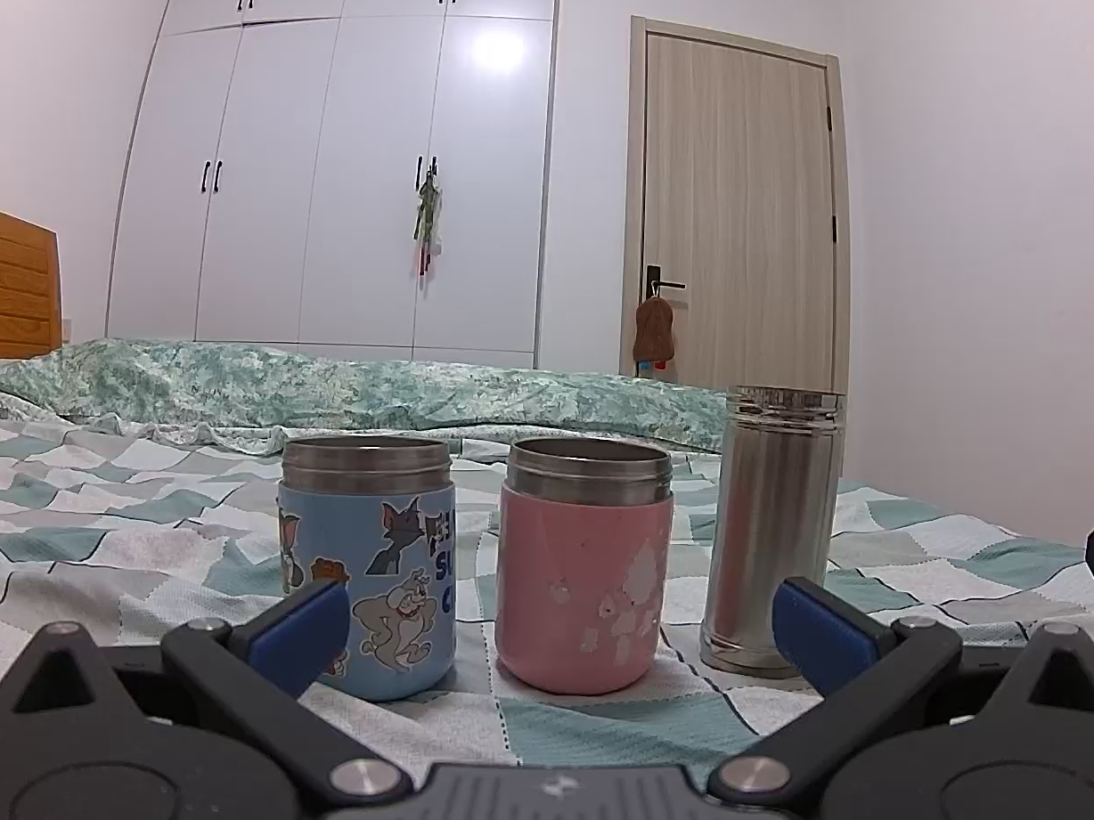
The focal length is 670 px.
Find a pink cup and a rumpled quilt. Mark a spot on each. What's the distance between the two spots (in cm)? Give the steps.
Pink cup: at (584, 563), depth ~ 28.0 cm
Rumpled quilt: at (388, 395), depth ~ 117.4 cm
Offset in the image plane ~ 34.7 cm
Depth offset = 117.4 - 28.0 = 89.4 cm
Straight-line distance = sqrt(offset in the image plane**2 + depth offset**2) = sqrt(34.7**2 + 89.4**2) = 95.9 cm
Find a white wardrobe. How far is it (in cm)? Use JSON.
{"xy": [353, 136], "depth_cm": 223.4}
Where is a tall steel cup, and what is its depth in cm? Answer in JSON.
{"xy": [775, 524], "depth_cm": 31.6}
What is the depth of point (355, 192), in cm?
224.8
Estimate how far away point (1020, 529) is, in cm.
152.8
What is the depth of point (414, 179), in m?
2.269
